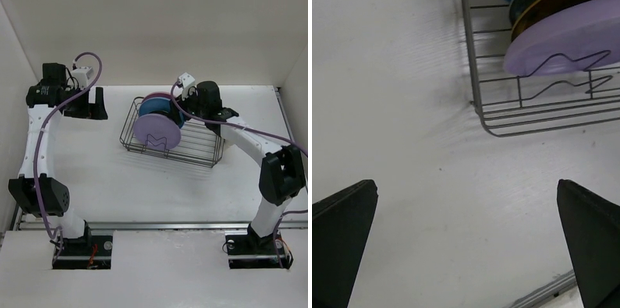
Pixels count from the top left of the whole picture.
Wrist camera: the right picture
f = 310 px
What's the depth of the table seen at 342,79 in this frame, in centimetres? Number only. 36.5
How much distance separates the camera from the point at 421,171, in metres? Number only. 0.403
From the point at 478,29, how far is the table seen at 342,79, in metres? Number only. 0.181
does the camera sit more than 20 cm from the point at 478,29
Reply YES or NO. YES
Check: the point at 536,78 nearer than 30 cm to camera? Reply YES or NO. NO
